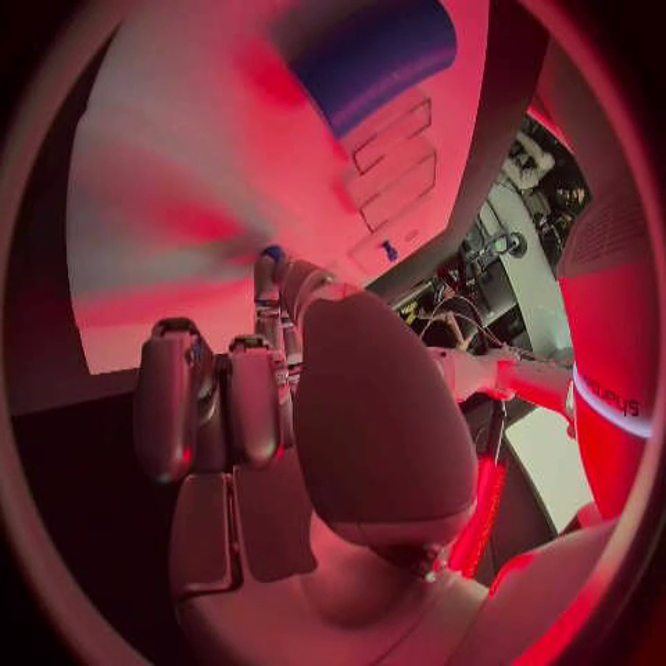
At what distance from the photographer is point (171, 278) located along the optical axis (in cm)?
9.6

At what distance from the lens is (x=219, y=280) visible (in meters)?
0.129

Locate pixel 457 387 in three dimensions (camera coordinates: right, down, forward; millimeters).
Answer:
(300, 104, 364)

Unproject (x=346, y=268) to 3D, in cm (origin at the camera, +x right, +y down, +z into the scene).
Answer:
(2.3, -6.5, 23.2)

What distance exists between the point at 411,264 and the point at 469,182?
0.682 feet

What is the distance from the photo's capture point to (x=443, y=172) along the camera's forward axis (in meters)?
0.144

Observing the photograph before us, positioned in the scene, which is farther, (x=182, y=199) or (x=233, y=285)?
(x=233, y=285)

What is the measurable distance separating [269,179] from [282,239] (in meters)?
0.047

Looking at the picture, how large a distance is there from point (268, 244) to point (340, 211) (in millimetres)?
62

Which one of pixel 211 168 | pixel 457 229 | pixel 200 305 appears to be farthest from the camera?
pixel 457 229

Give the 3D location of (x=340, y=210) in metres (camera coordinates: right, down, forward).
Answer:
(0.010, -0.079, 0.138)

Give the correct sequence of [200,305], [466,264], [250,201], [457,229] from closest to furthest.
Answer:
[250,201], [200,305], [457,229], [466,264]

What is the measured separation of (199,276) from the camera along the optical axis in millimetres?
113

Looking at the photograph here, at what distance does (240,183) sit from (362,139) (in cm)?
6.9

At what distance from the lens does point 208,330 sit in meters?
0.178

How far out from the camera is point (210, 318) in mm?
162

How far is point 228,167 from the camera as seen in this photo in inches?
2.70

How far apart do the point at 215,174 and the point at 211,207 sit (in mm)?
17

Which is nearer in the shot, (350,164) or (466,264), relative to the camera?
(350,164)

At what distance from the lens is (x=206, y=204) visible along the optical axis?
7.7cm

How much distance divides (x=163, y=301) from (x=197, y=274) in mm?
34

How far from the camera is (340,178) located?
110 mm

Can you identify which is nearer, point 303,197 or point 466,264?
point 303,197
